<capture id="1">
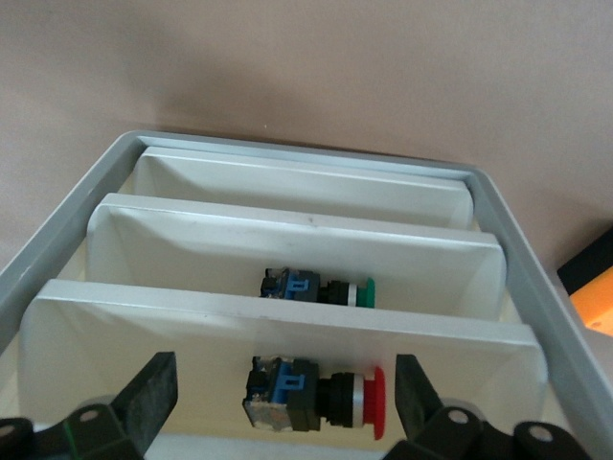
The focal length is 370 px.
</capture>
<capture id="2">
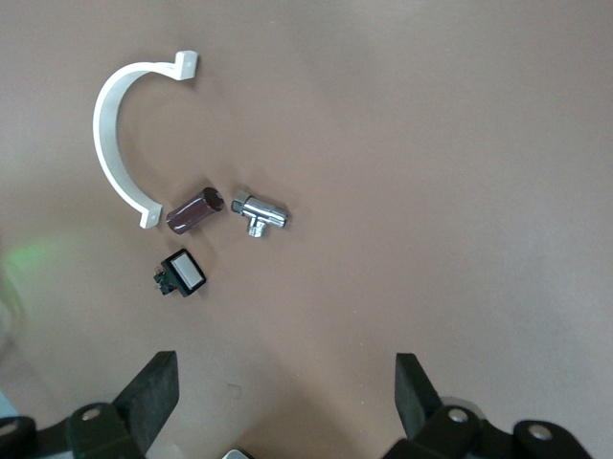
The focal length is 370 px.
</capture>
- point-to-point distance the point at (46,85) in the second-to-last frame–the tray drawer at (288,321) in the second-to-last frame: 0.264 m
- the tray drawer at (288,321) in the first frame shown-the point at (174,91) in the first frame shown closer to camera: the tray drawer at (288,321) in the first frame shown
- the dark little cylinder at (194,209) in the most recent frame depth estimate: 0.397 m
